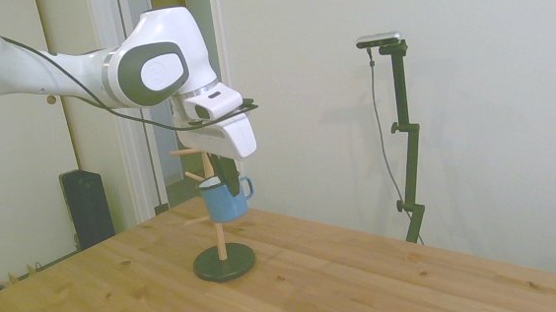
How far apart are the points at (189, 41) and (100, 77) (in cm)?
14.3
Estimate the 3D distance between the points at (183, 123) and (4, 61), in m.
0.326
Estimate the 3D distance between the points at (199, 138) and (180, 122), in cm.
5.9
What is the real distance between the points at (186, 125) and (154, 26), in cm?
20.4
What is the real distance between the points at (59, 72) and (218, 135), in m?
0.255
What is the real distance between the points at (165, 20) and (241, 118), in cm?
18.5
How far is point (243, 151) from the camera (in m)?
0.624
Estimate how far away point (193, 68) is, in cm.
61.5
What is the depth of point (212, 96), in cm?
62.2
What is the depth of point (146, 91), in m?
0.548
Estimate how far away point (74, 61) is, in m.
0.597
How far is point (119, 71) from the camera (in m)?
0.535
